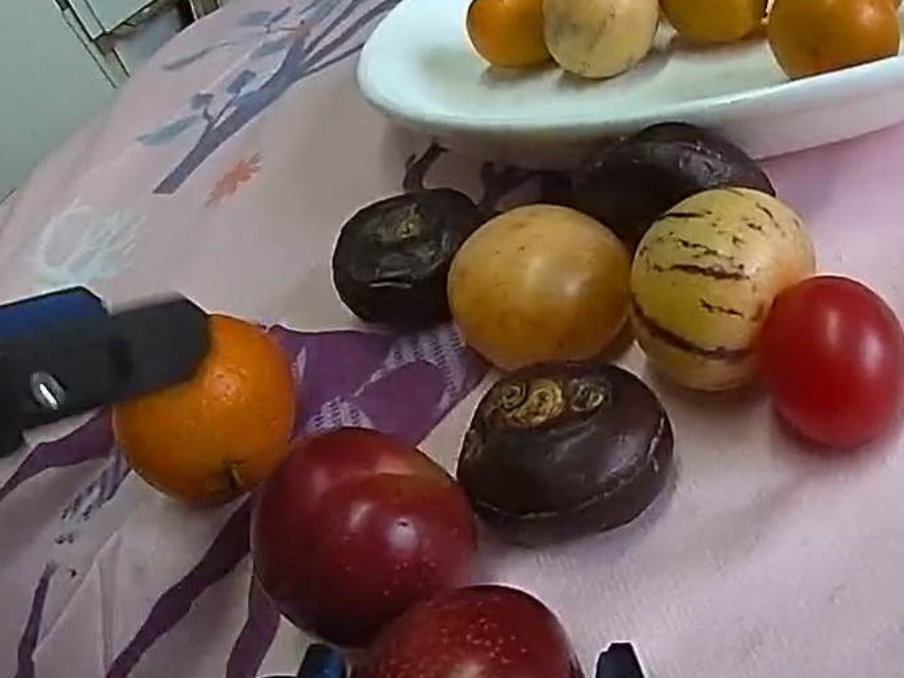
Input: Suppose the red tomato at (829,341) gets flicked horizontally so it crosses the whole picture before leaving. Does it go left or right?
Output: left
Input: Which way does the dark purple fruit at (569,450) slide in the picture if it's pulled away from the red tomato at (829,341), left or right?
Output: left
